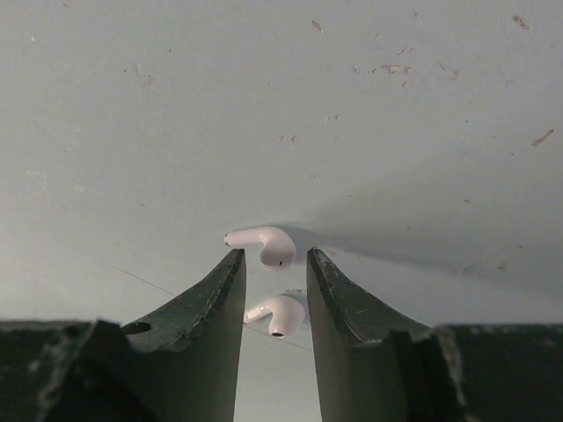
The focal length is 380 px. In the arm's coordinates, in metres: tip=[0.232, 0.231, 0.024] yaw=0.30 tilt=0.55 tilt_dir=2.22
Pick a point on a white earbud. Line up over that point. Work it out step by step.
White earbud: pixel (280, 250)
Where the gripper would land: (281, 243)
Offset right in the image ≈ 0.000 m
Offset up in the image ≈ -0.003 m
Image right, in the arm's axes = (cos(yaw), sin(yaw)) = (cos(0.30), sin(0.30)) = (0.955, 0.296)
Image up, in the arm's axes = (-sin(yaw), cos(yaw)) = (-0.296, 0.955)
Move = offset right × image right + offset up × image up = 0.000 × (0.955, 0.296) + (-0.003) × (-0.296, 0.955) = (0.001, -0.003) m
Goal = tip + move = (0.232, 0.231) + (0.001, -0.003) = (0.233, 0.228) m
Distance to move = √(0.001² + (-0.003)²) = 0.003 m
Lined up to begin with (within 0.02 m)? 0.003 < 0.02, so yes
